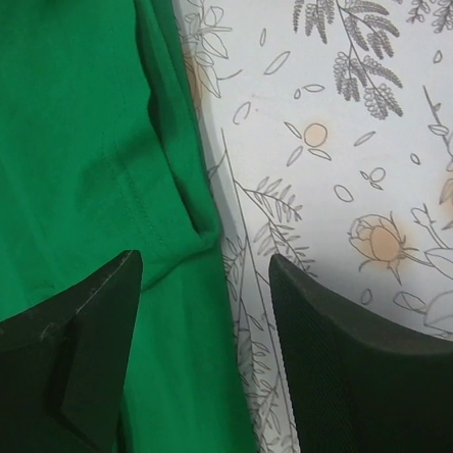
Robot self-check: advance 3 cm in gripper direction; still short of the green cloth at (56, 154)? (yes/no) yes
In which lateral direction, left or right, does the green cloth at (56, 154) sit relative to the gripper? left
